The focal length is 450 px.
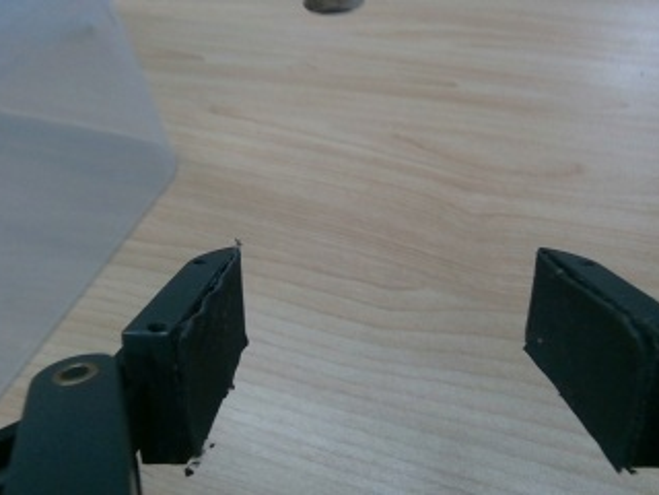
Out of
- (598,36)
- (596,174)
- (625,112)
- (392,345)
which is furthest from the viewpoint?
(598,36)

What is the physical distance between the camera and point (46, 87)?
0.163 meters

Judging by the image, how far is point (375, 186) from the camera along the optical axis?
0.741 ft

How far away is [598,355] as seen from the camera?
7.5cm

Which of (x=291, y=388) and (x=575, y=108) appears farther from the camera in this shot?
(x=575, y=108)

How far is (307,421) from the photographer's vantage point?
0.158 meters

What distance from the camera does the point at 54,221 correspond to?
0.181 m

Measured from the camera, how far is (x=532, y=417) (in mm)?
151

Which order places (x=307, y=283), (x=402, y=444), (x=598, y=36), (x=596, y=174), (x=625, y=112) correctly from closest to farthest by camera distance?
1. (x=402, y=444)
2. (x=307, y=283)
3. (x=596, y=174)
4. (x=625, y=112)
5. (x=598, y=36)

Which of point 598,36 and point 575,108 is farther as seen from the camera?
point 598,36

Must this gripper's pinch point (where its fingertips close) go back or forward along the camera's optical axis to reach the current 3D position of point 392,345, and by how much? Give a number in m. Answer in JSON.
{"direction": "forward", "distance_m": 0.060}

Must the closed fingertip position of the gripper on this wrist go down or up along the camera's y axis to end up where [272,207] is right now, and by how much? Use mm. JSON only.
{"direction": "up", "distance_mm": 26}

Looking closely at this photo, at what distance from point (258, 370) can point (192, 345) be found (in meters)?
0.103

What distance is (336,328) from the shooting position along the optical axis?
0.179 metres

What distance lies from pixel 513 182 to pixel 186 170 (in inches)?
6.77

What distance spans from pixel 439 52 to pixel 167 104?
0.597 feet

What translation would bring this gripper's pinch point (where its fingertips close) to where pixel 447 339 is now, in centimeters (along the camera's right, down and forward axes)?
(3.3, 2.9, 6.0)

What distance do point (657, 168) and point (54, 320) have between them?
29.0 centimetres

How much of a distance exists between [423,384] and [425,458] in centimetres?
2.5

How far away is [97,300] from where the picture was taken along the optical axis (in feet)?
0.650

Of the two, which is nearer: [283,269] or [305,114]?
[283,269]

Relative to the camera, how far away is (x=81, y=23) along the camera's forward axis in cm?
16.8

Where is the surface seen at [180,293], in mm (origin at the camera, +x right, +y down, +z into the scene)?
(-26, 8, 80)

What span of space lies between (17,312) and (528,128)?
256 millimetres

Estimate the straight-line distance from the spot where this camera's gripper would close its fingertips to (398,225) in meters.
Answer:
0.100

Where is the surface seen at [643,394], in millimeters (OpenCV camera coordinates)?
(48, 22, 66)

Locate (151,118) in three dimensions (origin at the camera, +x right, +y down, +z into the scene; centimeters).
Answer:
(-8.6, -6.2, 22.0)
